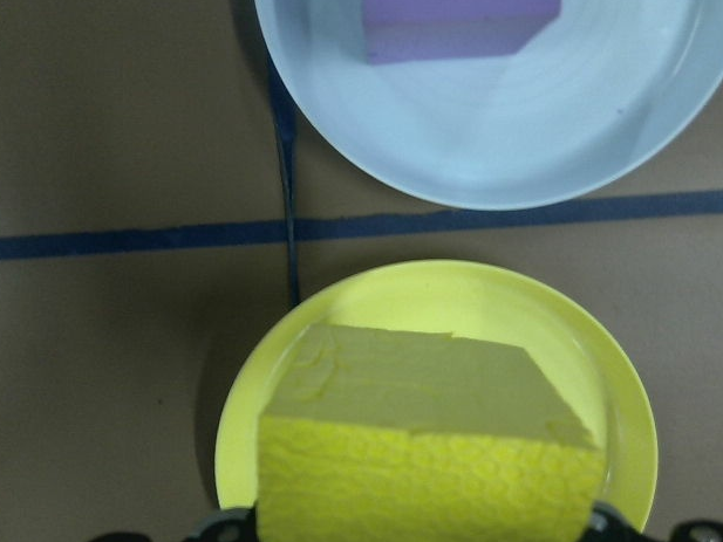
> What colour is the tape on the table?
Dark blue
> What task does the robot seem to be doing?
It seems to be picking up a block from a plate or placing it there.
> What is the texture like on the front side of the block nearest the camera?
It has a bumpy, pebbled texture.
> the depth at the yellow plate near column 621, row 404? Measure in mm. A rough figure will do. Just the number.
234
